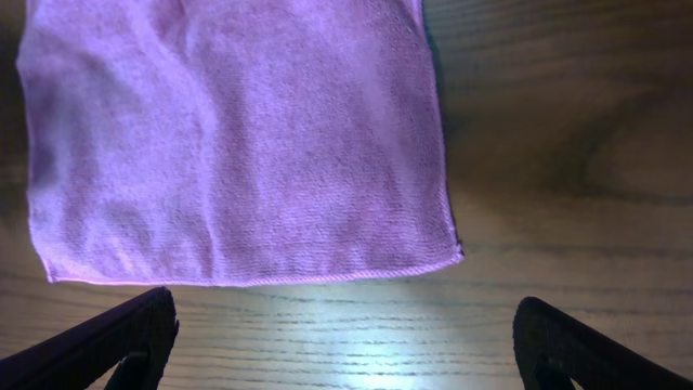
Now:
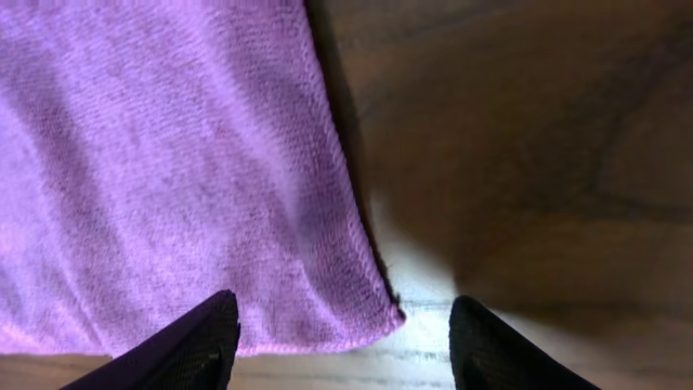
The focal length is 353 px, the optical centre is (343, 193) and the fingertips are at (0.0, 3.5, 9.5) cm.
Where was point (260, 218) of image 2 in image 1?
[378, 181]
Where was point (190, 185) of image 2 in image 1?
[328, 157]
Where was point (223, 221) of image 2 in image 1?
[351, 181]
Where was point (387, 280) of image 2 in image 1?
[455, 228]
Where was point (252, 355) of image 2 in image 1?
[349, 280]
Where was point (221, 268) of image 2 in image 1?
[342, 212]
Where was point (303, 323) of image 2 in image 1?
[394, 255]
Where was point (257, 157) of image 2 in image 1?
[382, 143]
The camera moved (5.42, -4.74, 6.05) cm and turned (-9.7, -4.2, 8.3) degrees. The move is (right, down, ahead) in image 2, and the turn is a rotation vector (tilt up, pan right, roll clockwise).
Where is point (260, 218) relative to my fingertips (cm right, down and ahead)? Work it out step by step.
In image 1: (378, 181)
Lens distortion: small
With the camera's turn undone = (378, 181) rotated by (9.7, 4.2, -8.3) degrees = (399, 113)
Parallax in x = 399 - 260 = 139 px
Pixels from centre = 399 - 343 = 56 px
Depth = (focal length · move right - pixels from centre · move ahead) / parallax = (353 · 5.42 - 56 · 6.05) / 139 = (1913.26 - 338.8) / 139 = 1574.46 / 139 = 11.3 cm
Right of the camera = (x - centre x) · depth / focal length = (260 - 343) · 11.3 / 353 = -2.7 cm
Down from the camera = (y - centre y) · depth / focal length = (218 - 193) · 11.3 / 353 = 0.8 cm
Offset = (right, down, depth) - fingertips = (-2.7, 0.8, 11.3) - (0.0, 3.5, 9.5) = (-2.7, -2.7, 1.8) cm
Between the fingers? no
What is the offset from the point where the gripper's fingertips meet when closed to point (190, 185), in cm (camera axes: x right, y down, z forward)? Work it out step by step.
In image 1: (328, 157)
Lens distortion: small
With the camera's turn undone = (328, 157) rotated by (9.7, 4.2, -8.3) degrees = (344, 96)
Parallax in x = 344 - 190 = 154 px
Pixels from centre = 344 - 343 = 1 px
Depth = (focal length · move right - pixels from centre · move ahead) / parallax = (353 · 5.42 - 1 · 6.05) / 154 = (1913.26 - 6.05) / 154 = 1907.21 / 154 = 12.4 cm
Right of the camera = (x - centre x) · depth / focal length = (190 - 343) · 12.4 / 353 = -5.4 cm
Down from the camera = (y - centre y) · depth / focal length = (185 - 193) · 12.4 / 353 = -0.3 cm
Offset = (right, down, depth) - fingertips = (-5.4, -0.3, 12.4) - (0.0, 3.5, 9.5) = (-5.4, -3.8, 2.9) cm
Between the fingers? no
